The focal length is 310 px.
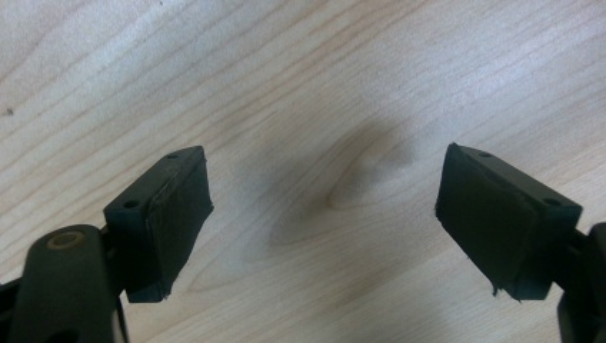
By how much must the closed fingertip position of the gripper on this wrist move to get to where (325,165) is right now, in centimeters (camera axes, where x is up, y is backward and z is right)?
(-0.2, -1.8, 0.4)

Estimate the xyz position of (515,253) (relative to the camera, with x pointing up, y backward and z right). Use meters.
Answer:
(-0.019, -0.072, 0.050)

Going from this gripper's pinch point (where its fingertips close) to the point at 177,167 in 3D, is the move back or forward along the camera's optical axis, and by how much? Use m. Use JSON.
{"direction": "back", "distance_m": 0.021}

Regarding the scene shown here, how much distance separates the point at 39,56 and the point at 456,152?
5.92 inches

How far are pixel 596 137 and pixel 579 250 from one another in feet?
0.28

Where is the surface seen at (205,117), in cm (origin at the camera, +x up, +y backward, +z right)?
(2.1, -12.1, -3.8)

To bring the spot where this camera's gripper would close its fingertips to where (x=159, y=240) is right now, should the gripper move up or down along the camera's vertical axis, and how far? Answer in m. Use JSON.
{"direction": "down", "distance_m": 0.021}

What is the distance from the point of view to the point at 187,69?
4.54 inches

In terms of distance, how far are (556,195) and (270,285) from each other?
0.371 feet

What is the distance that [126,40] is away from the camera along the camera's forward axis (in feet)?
0.37

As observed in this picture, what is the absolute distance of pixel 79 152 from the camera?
125 mm

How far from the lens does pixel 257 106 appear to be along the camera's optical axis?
0.12 m

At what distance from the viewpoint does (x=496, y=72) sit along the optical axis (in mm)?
116

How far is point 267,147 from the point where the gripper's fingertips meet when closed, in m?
0.03

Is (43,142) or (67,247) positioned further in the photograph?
(43,142)

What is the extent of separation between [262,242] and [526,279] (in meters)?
0.10

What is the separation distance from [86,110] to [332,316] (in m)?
0.14

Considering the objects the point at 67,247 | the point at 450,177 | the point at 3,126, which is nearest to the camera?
the point at 67,247

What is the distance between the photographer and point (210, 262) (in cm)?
13.9

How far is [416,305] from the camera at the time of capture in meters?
0.15

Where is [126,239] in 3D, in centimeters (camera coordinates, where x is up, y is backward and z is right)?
(-1.5, -6.9, -4.0)

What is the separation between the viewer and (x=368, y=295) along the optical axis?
0.474ft

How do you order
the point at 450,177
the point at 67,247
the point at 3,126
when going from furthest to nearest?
the point at 3,126, the point at 450,177, the point at 67,247

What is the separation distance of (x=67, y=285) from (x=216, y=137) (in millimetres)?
76

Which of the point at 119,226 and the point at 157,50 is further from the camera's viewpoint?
the point at 157,50

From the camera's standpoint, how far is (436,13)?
0.360 ft

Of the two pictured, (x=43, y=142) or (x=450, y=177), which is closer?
(x=450, y=177)
